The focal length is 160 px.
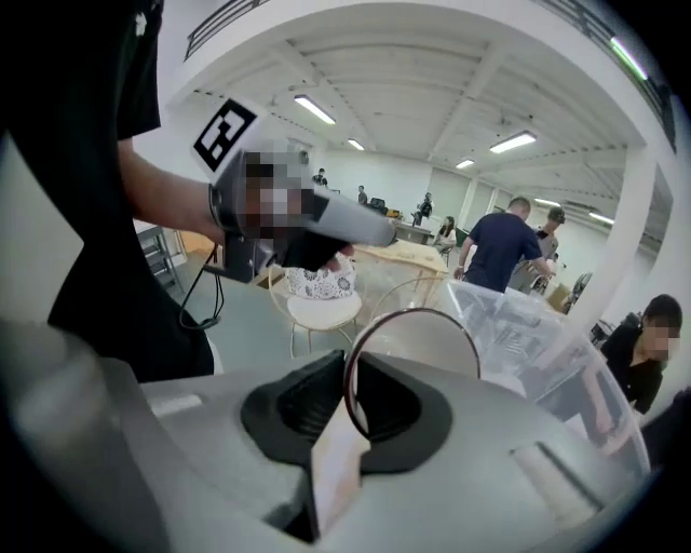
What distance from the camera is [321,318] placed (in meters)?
0.791

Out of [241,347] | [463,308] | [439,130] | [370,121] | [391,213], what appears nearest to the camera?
[463,308]

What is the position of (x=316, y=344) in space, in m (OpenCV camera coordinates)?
(-0.247, 0.541, 1.153)

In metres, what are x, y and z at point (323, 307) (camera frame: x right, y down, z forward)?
(-0.142, 0.190, 0.861)

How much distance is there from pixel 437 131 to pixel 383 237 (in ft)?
13.241

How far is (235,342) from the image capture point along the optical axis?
101.6cm

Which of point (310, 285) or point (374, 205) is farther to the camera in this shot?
point (374, 205)

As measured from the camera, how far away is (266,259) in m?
0.149

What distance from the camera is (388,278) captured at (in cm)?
278.9

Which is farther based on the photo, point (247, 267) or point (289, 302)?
point (289, 302)

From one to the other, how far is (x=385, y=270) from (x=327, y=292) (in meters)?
2.233

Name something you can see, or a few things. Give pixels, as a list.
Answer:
- held cup (420,345)

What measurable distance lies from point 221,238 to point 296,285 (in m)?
0.747

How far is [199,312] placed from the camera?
3.791 ft

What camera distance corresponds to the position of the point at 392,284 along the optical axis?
262.4cm

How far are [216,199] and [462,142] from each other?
4431 millimetres

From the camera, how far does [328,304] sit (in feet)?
2.915

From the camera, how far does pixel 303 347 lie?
1.112 meters
